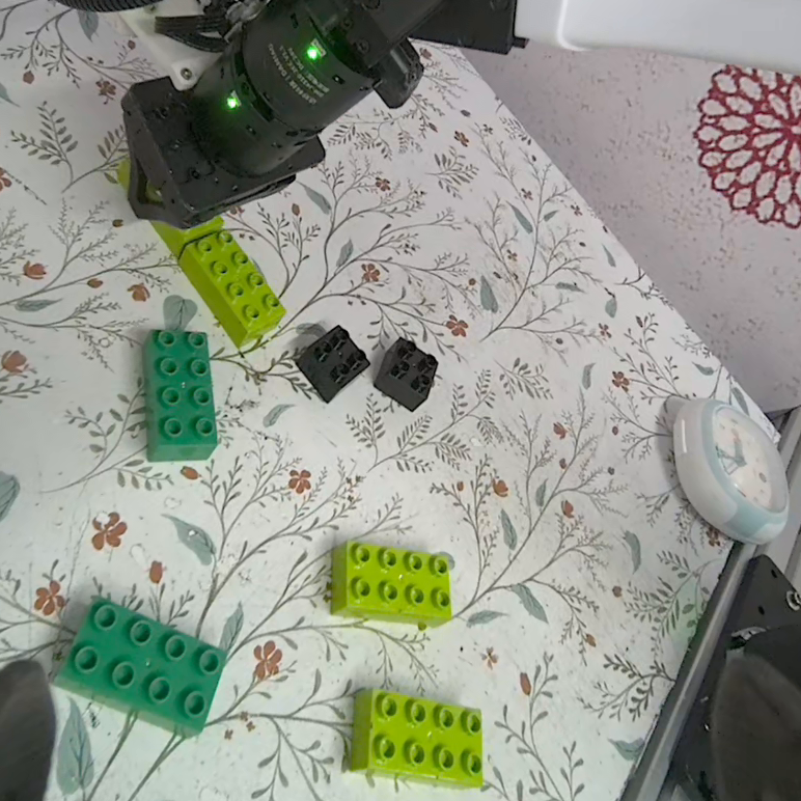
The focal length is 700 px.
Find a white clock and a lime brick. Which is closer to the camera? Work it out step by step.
White clock: pixel (729, 475), depth ≈ 53.2 cm
Lime brick: pixel (418, 739), depth ≈ 33.6 cm
Depths: 33.6 < 53.2
Answer: lime brick
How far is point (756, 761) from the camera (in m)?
0.085
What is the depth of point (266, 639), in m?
0.344
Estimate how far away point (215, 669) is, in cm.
30.4
